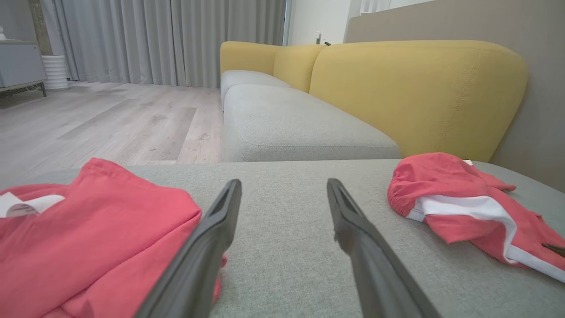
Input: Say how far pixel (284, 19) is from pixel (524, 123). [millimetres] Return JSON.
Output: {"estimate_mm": 3275}
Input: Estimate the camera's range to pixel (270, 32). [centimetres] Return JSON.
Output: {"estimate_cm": 314.7}
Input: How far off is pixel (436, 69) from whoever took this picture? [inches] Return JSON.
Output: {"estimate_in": 26.1}
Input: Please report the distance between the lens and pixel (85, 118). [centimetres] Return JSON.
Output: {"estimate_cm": 155.3}
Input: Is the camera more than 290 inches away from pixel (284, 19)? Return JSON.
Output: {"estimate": false}
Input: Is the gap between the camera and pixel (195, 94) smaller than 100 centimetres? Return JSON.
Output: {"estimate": false}
